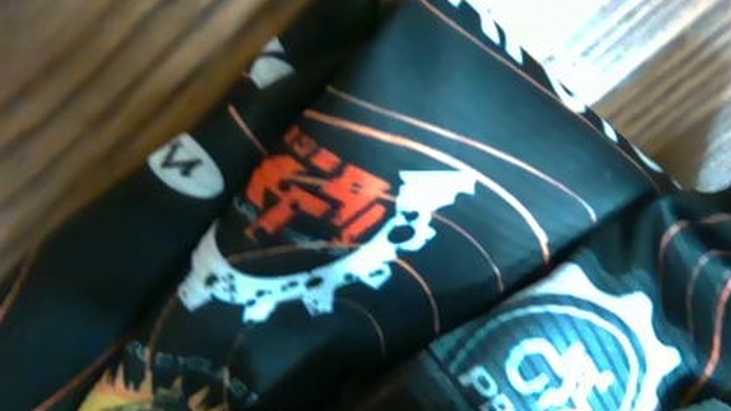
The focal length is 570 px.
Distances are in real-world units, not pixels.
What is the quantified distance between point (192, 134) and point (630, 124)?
0.261 feet

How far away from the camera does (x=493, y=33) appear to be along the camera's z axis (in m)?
0.080

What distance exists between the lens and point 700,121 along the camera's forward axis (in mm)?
111

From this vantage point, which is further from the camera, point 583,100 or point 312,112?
point 583,100

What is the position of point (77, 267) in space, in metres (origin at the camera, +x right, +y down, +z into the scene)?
(-0.043, 0.009, 0.085)

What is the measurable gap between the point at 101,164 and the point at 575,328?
0.080 m

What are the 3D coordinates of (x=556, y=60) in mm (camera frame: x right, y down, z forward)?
(33, -25, 98)

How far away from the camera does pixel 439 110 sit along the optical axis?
0.262 feet

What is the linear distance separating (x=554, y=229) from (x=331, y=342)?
4.2 centimetres

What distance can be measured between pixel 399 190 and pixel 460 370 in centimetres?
3.3

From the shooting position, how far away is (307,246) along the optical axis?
8.5 cm

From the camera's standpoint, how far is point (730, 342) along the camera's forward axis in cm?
9.9

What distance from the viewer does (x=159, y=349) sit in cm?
9.0

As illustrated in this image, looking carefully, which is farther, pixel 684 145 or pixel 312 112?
pixel 684 145

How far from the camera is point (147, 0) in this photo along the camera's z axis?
0.264 feet

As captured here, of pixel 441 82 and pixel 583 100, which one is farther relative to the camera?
pixel 583 100

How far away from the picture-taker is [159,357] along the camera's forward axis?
9.0 cm
